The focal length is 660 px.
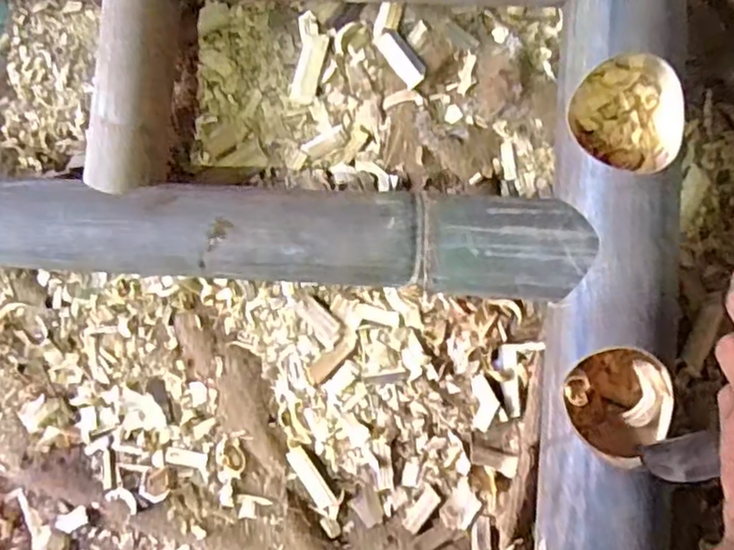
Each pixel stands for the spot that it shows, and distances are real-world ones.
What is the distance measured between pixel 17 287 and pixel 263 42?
270mm

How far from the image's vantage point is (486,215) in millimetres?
423

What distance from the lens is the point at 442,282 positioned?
0.433 metres

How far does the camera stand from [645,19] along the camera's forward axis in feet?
1.351

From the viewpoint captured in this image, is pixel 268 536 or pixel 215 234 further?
pixel 268 536

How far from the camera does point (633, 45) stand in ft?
1.356

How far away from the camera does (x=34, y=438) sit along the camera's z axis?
0.487 metres

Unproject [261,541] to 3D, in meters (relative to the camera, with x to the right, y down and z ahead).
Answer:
(-0.075, 0.187, 0.476)

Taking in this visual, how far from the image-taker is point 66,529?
0.487 m

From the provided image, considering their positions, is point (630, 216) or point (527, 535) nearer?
point (630, 216)

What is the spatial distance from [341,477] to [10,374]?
0.857ft

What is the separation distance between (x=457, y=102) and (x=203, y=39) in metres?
0.205

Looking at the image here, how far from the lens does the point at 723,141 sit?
477mm

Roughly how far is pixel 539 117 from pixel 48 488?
45.5 centimetres

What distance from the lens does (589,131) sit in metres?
0.468

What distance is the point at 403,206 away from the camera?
1.408 ft

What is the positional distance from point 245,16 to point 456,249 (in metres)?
0.256

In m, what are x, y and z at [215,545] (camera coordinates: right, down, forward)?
(-0.109, 0.190, 0.477)

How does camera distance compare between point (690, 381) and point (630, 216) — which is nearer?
point (630, 216)

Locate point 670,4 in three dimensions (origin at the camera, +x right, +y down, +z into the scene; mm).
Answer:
(194, -174, 418)

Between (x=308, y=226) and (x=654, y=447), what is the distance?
0.255 meters
